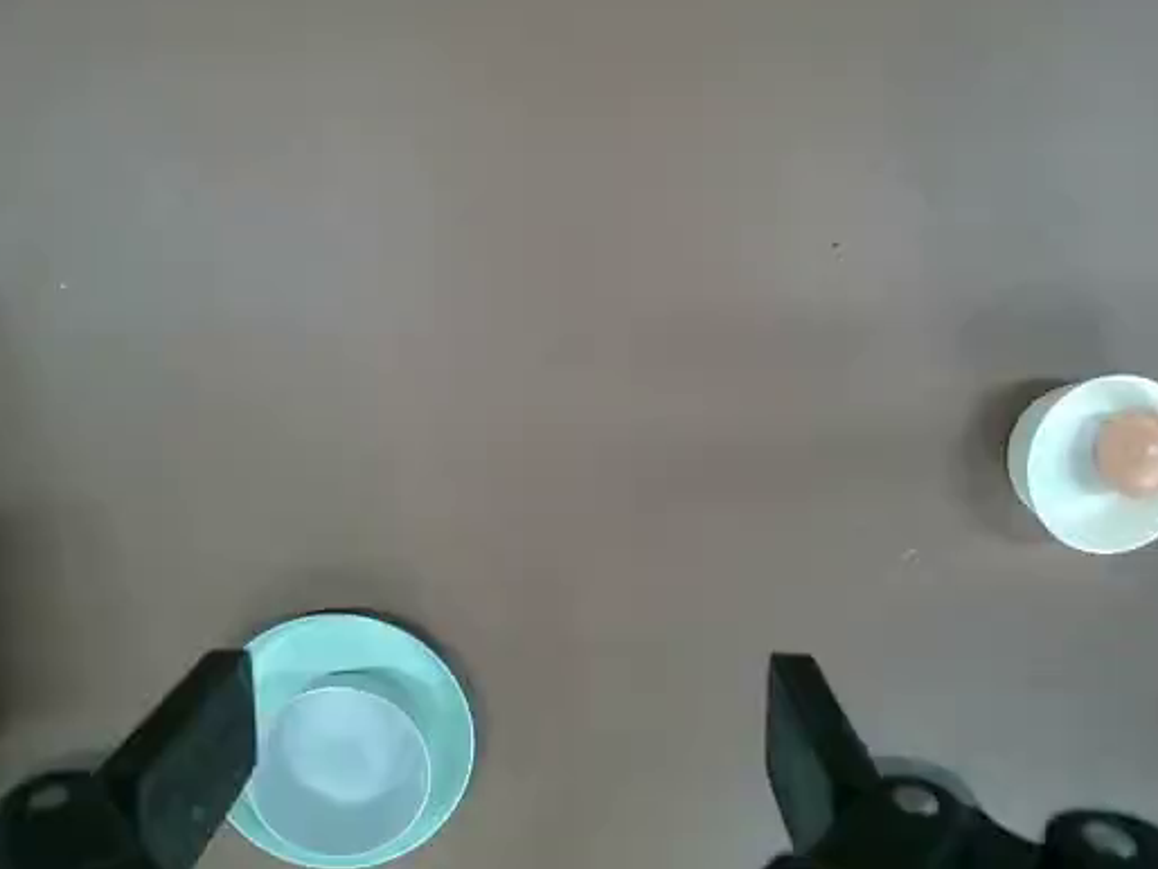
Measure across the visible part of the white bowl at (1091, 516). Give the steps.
Actual size ≈ 11.8 cm
Edge pixels: (1105, 377), (1105, 552)
Apparent size = 552 - 377 = 175 px
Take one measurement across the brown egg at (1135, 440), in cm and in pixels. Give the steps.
Actual size ≈ 5.8 cm
Edge pixels: (1135, 408), (1135, 496)
Apparent size = 496 - 408 = 88 px
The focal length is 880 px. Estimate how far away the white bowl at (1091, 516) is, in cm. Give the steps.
Depth = focal length · actual size / apparent size = 880 · 11.8 / 175 = 59.3 cm
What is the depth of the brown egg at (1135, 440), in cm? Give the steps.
Depth = focal length · actual size / apparent size = 880 · 5.8 / 88 = 58.0 cm
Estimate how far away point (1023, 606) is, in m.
0.627
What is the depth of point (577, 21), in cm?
56.7
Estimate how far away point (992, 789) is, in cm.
64.1
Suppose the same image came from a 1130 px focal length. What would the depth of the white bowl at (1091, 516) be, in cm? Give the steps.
Depth = focal length · actual size / apparent size = 1130 · 11.8 / 175 = 76.2 cm
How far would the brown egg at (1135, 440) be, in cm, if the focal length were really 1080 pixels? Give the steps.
Depth = focal length · actual size / apparent size = 1080 · 5.8 / 88 = 71.2 cm
